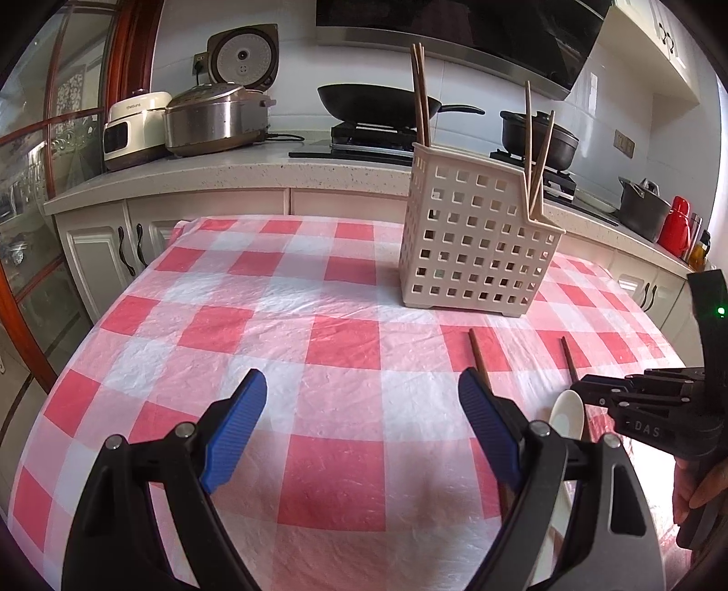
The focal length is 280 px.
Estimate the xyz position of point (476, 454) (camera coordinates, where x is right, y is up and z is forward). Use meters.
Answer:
(0.072, -0.099, 0.148)

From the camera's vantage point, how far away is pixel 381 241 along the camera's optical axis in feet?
1.296

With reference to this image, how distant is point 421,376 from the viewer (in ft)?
0.659

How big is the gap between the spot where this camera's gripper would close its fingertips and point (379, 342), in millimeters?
98

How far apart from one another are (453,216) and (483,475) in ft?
0.634

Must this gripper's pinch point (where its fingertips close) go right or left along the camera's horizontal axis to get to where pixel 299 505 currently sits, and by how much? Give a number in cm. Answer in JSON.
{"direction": "left", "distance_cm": 3.4}

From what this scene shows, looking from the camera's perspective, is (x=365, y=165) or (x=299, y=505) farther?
(x=365, y=165)

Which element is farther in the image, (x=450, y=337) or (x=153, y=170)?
(x=153, y=170)

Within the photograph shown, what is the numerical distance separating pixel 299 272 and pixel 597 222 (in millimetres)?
585

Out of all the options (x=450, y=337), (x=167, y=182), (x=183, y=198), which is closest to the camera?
(x=450, y=337)

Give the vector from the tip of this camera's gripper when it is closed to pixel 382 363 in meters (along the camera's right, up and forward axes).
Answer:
(0.015, -0.014, 0.079)

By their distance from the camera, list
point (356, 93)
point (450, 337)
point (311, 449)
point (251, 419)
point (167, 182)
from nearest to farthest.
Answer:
point (251, 419), point (311, 449), point (450, 337), point (167, 182), point (356, 93)

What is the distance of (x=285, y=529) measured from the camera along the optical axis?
104mm

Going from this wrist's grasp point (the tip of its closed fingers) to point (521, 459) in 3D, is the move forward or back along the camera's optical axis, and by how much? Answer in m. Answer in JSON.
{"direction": "back", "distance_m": 0.068}

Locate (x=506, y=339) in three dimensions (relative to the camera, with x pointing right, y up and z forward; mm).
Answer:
(138, -39, 243)

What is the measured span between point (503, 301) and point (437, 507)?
0.207m

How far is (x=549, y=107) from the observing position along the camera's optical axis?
2.413 ft

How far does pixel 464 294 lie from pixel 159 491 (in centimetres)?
29.4

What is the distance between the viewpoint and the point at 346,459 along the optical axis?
0.144 meters

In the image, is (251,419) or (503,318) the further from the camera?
(503,318)

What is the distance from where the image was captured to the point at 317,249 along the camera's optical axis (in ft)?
1.167

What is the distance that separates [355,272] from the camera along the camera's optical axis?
31.6 cm

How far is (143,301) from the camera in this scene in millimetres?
234

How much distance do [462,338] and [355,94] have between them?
0.537 metres

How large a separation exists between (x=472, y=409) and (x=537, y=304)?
0.265 m

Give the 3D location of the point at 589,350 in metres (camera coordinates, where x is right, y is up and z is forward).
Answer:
(0.254, -0.057, 0.236)

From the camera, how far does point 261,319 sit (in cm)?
23.6
